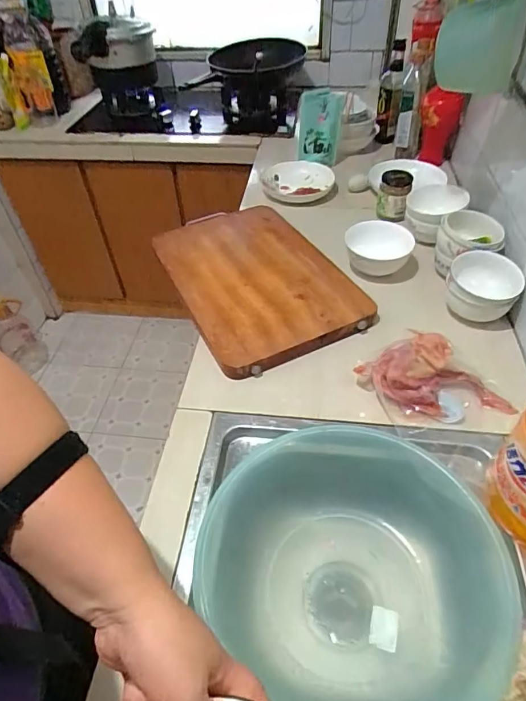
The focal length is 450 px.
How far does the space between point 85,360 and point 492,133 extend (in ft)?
4.856

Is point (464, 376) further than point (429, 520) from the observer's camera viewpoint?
Yes

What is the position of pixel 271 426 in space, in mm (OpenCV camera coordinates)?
(12, 107, 632)

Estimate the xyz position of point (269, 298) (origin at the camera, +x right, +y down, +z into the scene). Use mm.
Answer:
(11, -91, 772)

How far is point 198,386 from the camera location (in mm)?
672

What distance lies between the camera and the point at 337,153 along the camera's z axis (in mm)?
1219

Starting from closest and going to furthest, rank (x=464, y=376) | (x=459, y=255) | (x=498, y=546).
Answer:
(x=498, y=546) < (x=464, y=376) < (x=459, y=255)

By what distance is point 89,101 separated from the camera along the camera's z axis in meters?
1.490

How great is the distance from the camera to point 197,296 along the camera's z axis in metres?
0.786

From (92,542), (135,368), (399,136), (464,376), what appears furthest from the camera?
(135,368)

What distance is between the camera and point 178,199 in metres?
1.427

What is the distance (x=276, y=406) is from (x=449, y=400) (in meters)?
0.245

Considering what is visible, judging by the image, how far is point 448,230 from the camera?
798 millimetres

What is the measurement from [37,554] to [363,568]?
46.9 cm

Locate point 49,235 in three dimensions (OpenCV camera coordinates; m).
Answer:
(-0.761, -0.408, 1.585)

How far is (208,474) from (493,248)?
608 mm

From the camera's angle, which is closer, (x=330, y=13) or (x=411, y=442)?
(x=411, y=442)

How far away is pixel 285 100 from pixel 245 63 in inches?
8.00

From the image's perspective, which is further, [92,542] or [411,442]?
[411,442]

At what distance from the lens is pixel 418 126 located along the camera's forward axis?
113.3 centimetres

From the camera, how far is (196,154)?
1310 mm

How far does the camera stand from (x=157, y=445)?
4.721 feet

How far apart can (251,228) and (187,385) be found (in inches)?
15.65
